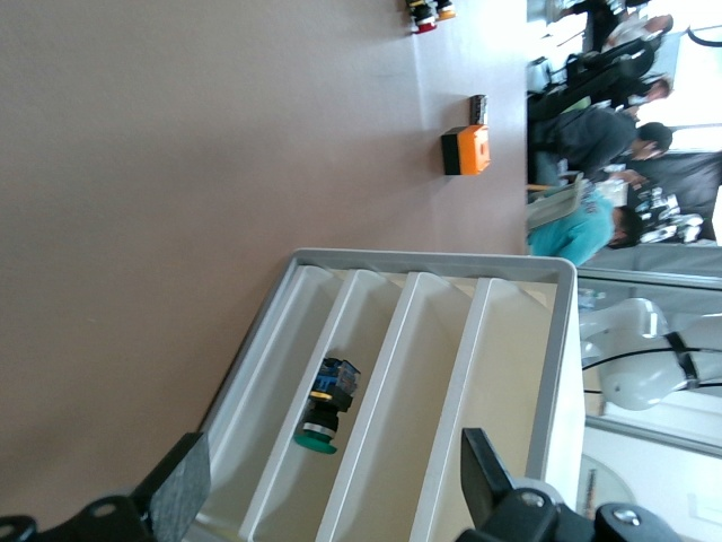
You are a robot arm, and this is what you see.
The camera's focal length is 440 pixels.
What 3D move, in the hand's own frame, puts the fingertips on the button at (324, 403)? 1 in left, 3 in down, 8 in forward
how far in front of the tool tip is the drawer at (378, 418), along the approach 7 in
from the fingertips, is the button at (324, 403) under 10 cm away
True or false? false
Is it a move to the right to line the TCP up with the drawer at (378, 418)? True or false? true
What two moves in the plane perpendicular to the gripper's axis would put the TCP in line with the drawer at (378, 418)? 1 in right, 3 in down
